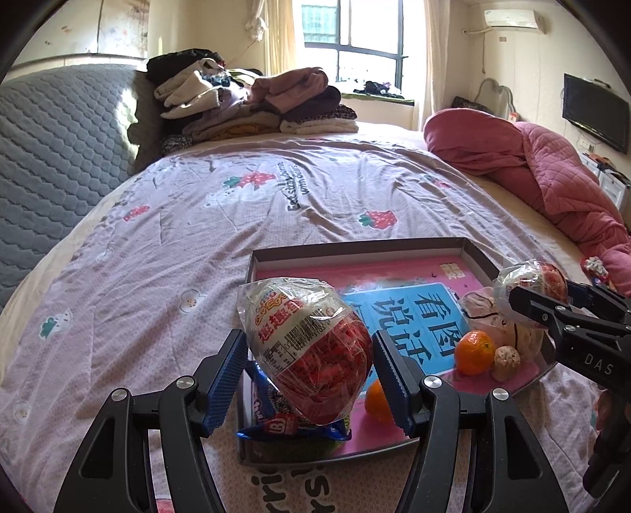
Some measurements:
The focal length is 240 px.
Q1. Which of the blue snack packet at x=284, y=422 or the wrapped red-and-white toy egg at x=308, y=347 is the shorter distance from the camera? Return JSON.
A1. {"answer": "wrapped red-and-white toy egg"}

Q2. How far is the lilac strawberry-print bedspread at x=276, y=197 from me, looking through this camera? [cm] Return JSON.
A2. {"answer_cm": 43.5}

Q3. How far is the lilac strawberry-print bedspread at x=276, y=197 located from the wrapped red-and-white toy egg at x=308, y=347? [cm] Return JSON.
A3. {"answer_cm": 38.3}

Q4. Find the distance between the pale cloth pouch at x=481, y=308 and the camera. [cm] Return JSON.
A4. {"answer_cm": 20.6}

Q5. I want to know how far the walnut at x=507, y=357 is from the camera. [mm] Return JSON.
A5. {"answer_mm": 156}

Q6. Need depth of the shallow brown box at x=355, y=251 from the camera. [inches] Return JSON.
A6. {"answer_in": 11.7}

